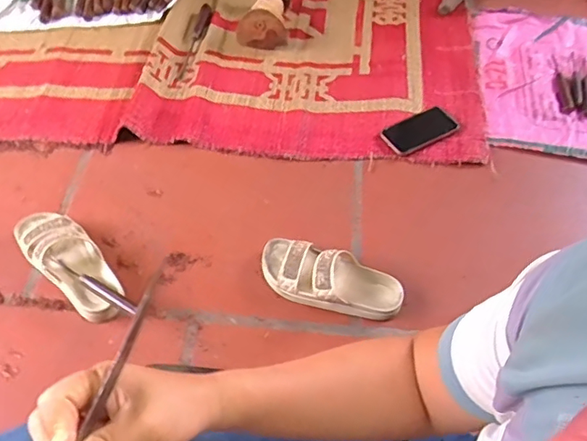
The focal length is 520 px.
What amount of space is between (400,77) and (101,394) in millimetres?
955

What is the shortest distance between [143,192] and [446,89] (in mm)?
658

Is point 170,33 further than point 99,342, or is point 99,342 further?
point 170,33

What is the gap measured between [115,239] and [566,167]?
2.697 ft

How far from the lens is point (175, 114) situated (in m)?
1.024

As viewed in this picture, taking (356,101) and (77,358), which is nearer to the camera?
(77,358)

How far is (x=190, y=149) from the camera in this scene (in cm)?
97.6

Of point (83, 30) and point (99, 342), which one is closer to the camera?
point (99, 342)

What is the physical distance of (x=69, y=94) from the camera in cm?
106.3

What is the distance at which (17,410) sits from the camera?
0.696 m

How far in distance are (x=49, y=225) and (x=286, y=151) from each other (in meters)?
0.432

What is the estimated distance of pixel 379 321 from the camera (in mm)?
783

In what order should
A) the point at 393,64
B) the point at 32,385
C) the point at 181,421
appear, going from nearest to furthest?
the point at 181,421 < the point at 32,385 < the point at 393,64

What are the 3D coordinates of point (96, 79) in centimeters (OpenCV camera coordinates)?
(-42.3, -30.2, 111.2)

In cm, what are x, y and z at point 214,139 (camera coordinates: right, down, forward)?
(-15.2, -15.6, 100.1)

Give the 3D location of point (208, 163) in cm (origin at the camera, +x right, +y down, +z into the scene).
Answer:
(-15.8, -10.6, 96.4)

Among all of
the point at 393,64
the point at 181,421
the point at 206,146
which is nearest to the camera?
the point at 181,421

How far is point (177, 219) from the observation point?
0.891 metres

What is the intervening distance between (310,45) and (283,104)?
201mm

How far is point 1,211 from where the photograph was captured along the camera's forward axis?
0.886m

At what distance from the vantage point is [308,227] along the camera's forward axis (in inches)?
35.41

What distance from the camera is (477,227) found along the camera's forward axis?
36.40 inches

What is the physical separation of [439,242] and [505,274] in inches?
4.70
